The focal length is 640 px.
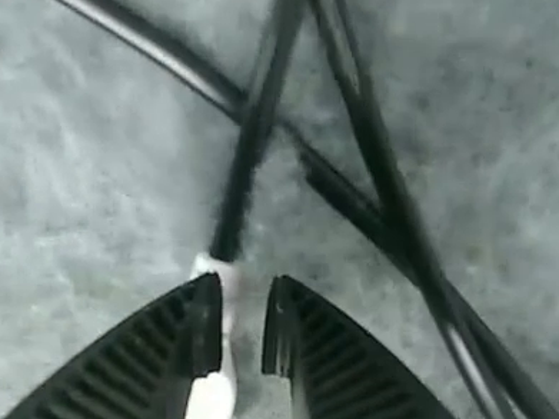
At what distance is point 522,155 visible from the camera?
11.7 centimetres

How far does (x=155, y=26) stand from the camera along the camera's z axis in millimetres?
110

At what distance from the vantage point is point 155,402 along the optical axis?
94 millimetres

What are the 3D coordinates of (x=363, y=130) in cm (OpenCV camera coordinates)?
(1.5, -1.4, 11.5)

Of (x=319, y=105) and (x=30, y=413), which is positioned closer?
(x=30, y=413)

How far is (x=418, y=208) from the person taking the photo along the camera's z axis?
12.1cm

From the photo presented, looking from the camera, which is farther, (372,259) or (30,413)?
(372,259)

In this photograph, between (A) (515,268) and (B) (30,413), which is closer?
(B) (30,413)

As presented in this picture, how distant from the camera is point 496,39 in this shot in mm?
111

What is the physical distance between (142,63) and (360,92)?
3.9 cm

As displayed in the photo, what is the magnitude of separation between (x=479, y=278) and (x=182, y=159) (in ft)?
0.202

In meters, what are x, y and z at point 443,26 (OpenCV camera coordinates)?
(0.028, -0.031, 0.110)

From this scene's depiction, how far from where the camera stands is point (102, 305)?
5.13 inches

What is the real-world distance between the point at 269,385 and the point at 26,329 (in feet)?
0.169

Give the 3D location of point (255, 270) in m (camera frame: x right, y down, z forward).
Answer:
(-0.005, 0.012, 0.127)

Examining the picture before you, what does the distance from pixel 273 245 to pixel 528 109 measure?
0.172 feet

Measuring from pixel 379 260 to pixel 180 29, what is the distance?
5.7 cm

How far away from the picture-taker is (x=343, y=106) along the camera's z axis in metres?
0.115

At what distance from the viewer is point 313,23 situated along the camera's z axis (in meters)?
0.110

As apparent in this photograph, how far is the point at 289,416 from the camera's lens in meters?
0.138

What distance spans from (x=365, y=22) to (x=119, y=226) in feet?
0.195
